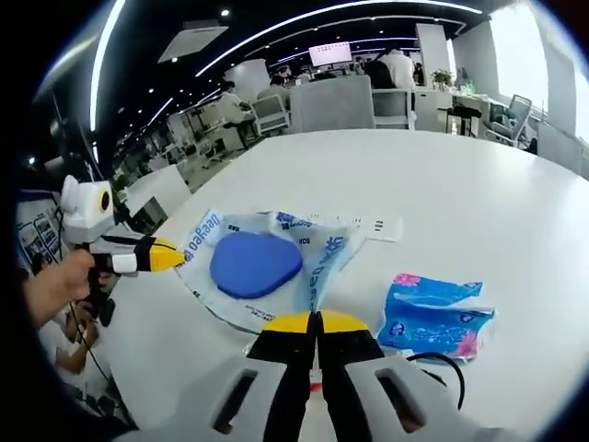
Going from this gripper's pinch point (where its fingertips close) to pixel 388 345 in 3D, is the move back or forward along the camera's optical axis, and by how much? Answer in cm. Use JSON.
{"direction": "forward", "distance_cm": 4.4}

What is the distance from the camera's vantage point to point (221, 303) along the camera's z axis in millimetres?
180

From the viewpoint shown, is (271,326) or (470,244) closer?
(271,326)

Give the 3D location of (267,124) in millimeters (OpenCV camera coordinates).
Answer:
(-655, -1460, 2528)

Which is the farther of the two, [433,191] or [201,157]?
[201,157]

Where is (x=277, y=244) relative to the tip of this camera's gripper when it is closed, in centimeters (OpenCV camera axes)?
(-5.0, -3.4, 8.5)

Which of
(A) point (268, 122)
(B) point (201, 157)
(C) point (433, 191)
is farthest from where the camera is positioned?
(B) point (201, 157)

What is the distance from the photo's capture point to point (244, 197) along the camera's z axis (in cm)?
53.9

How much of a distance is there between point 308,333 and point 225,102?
3961 millimetres

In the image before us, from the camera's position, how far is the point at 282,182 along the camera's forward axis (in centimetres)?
54.6

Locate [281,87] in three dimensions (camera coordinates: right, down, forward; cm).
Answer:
(-44.0, -193.5, 223.9)

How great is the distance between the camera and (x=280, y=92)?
2206mm

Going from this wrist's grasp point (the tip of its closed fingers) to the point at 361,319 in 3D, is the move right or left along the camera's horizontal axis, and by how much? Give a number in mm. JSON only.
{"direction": "right", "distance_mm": 52}

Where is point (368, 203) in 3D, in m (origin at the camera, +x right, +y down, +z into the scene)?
(0.116, -0.043, 0.390)

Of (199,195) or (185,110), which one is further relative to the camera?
(185,110)

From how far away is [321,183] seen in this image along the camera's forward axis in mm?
491

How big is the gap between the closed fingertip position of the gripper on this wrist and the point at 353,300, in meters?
0.14

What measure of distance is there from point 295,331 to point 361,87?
40.85 inches

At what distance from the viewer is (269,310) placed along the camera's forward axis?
0.16 meters

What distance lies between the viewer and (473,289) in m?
0.16

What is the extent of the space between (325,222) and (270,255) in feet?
0.63

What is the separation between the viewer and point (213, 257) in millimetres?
219

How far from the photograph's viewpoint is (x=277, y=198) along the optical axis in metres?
0.49

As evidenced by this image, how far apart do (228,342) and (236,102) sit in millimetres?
3756

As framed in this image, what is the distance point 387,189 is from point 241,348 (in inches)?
16.45

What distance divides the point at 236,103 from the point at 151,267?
369.3 centimetres

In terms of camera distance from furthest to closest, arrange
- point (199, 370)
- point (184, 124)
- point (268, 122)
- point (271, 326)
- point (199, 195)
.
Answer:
point (184, 124), point (268, 122), point (199, 195), point (199, 370), point (271, 326)
